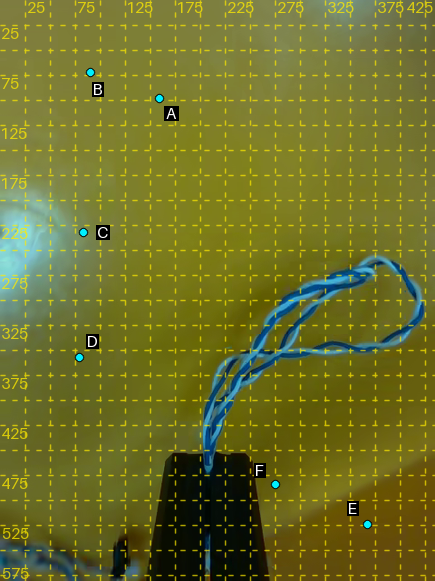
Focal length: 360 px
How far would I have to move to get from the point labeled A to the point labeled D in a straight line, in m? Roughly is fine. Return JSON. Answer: {"estimate_m": 0.08}
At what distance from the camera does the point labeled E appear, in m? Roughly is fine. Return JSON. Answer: {"estimate_m": 0.12}
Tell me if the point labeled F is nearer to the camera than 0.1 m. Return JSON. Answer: {"estimate": false}
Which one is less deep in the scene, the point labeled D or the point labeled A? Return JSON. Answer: {"estimate": "point labeled A"}
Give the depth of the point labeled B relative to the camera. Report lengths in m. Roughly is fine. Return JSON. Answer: {"estimate_m": 0.08}
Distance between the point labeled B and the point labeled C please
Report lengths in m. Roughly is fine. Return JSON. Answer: {"estimate_m": 0.04}
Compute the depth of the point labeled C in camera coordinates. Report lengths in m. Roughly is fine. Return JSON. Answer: {"estimate_m": 0.10}
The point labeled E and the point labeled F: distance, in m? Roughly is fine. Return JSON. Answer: {"estimate_m": 0.03}
